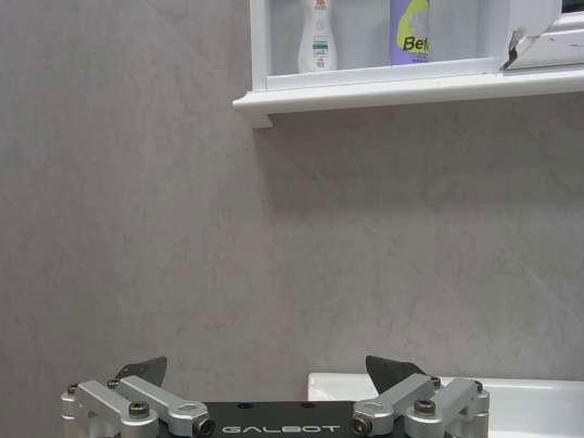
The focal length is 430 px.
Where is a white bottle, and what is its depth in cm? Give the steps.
Position in the image: (316, 51)
Endpoints: (302, 36), (332, 36)
Span in the image = 332 - 302 = 30 px
Real span ≈ 3.7 cm
Depth = focal length × real span / span in the image = 430 × 3.7 / 30 = 53.0 cm
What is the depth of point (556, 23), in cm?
42.9
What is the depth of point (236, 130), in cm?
61.8
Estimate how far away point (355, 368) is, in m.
0.634
